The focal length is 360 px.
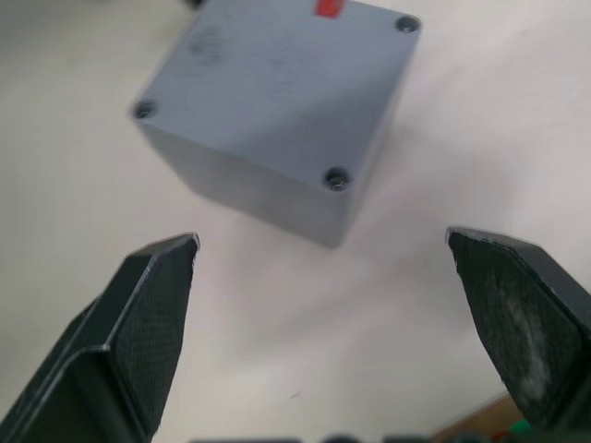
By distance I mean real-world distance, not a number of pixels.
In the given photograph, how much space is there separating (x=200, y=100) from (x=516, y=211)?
0.136 m

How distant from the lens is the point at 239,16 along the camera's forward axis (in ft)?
0.419

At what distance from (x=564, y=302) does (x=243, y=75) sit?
106 millimetres

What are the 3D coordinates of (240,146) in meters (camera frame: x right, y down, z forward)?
(-0.017, -0.022, 0.109)

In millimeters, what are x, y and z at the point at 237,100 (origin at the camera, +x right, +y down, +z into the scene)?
(-19, -38, 116)

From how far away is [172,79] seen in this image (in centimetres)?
11.9

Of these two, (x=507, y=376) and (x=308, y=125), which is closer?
(x=507, y=376)

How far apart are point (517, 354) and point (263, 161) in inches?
3.09

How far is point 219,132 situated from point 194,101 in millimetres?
15

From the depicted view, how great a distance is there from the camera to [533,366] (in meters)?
0.067

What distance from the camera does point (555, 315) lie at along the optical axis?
0.062 metres

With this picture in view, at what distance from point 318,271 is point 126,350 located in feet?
0.316

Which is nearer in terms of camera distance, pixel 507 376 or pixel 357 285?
pixel 507 376

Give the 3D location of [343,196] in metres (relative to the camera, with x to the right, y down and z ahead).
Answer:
(0.013, -0.007, 0.106)

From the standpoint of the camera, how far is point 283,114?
0.113 metres

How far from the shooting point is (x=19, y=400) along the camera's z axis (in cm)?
5.3

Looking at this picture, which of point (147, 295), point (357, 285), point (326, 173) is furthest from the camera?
point (357, 285)

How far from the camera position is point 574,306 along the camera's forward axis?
6.1 cm

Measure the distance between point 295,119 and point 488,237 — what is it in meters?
0.064

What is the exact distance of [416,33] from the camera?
122 mm

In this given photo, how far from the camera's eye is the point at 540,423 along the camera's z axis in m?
0.065

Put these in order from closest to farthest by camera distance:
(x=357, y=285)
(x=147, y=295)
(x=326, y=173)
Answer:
(x=147, y=295)
(x=326, y=173)
(x=357, y=285)

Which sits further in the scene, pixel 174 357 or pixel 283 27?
pixel 283 27
